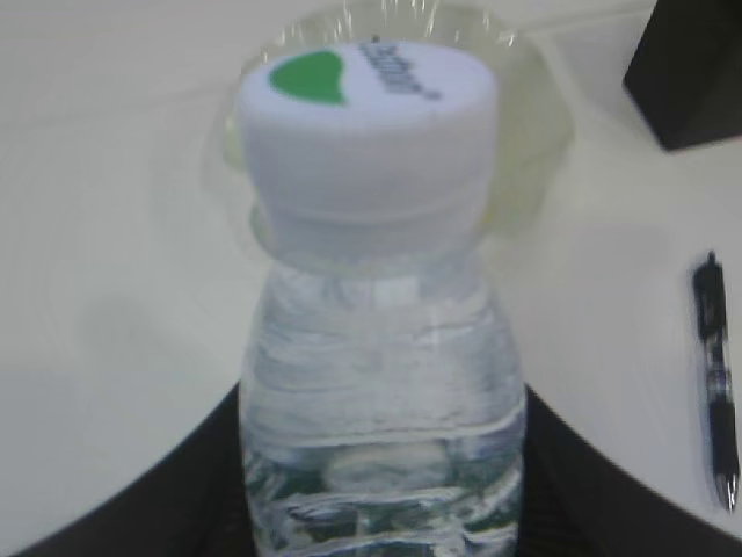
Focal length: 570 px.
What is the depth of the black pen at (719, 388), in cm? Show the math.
Real span: about 14.1 cm
Edge pixels: (706, 263), (732, 510)
Span in pixels = sqrt((732 - 706)^2 + (510 - 263)^2) = 248 px
Distance from the camera = focal length * real span / span in pixels = 570 * 14.1 / 248 = 32.4 cm
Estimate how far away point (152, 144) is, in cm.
43.0
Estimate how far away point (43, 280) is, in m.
0.376
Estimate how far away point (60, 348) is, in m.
0.351
